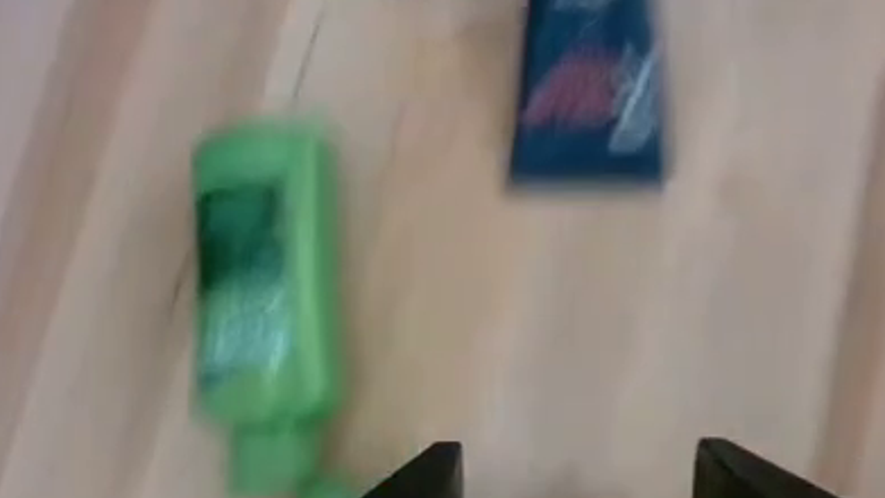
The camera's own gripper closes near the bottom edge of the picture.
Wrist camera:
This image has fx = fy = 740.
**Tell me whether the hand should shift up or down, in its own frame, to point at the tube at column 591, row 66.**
Up.

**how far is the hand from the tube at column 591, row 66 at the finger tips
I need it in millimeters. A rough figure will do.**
136 mm.

